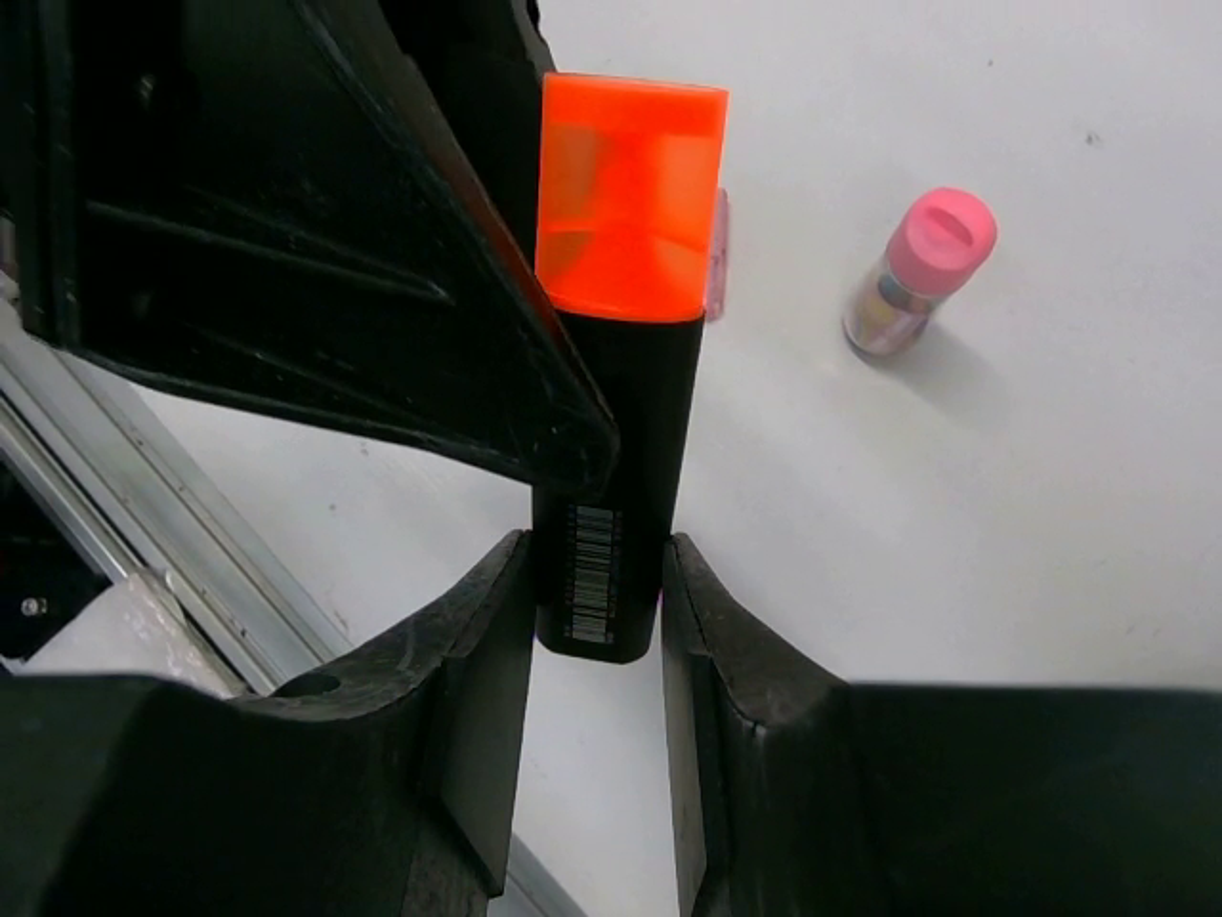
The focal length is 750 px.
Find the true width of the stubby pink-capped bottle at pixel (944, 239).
About 37 mm across.
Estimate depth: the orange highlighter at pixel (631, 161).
Looks like 102 mm.
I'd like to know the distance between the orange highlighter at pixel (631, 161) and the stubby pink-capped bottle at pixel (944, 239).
282 mm
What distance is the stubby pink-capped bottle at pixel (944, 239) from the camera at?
338 mm or so.
